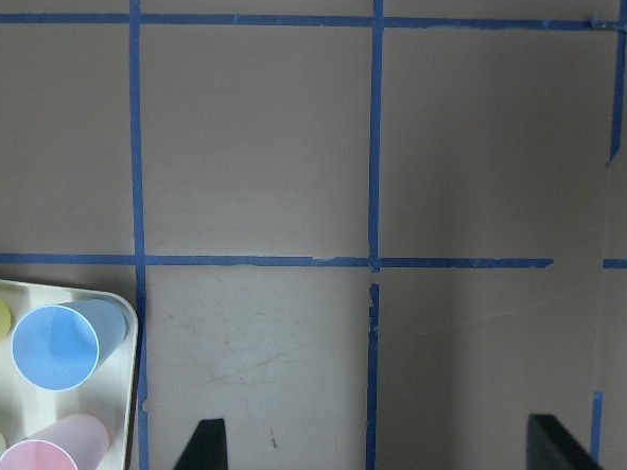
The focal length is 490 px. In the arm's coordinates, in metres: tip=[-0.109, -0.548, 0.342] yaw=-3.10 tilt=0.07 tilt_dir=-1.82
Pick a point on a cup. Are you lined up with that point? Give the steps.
Cup: pixel (61, 344)
Spot straight below the gripper: (344, 290)
Offset right in the image ~ -0.275 m
Offset up in the image ~ -0.042 m
Image right, in the arm's axes = (cos(yaw), sin(yaw)) = (cos(-3.10), sin(-3.10)) = (-0.999, -0.042)
Image up, in the arm's axes = (-sin(yaw), cos(yaw)) = (0.042, -0.999)
Move = offset right * image right + offset up * image up = -0.275 * (-0.999, -0.042) + (-0.042) * (0.042, -0.999) = (0.273, 0.054) m
Target = tip + move = (-0.109, -0.548) + (0.273, 0.054) = (0.164, -0.494) m
Distance to move = sqrt(0.273**2 + 0.054**2) = 0.278 m
Lined up (within 0.02 m)? 0.278 >= 0.02, so no
